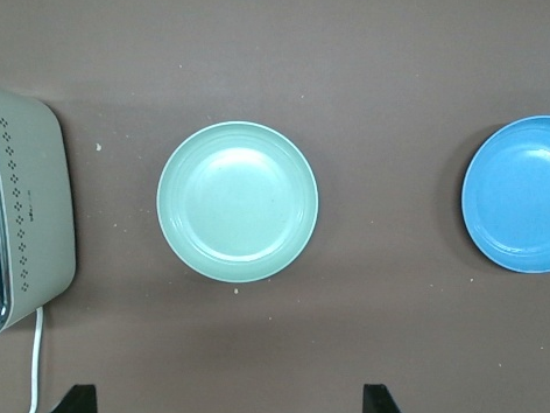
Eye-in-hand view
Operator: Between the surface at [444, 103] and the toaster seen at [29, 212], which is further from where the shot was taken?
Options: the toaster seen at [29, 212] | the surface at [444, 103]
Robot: the surface at [444, 103]
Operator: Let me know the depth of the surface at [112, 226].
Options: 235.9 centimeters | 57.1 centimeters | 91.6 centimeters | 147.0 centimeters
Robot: 57.1 centimeters
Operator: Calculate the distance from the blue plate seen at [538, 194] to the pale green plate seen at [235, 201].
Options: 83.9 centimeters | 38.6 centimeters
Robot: 38.6 centimeters
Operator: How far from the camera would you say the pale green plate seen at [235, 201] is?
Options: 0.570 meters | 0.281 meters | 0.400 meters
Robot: 0.570 meters
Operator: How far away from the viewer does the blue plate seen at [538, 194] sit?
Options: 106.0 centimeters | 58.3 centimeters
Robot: 58.3 centimeters
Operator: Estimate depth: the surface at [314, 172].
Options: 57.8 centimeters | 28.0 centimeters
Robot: 57.8 centimeters
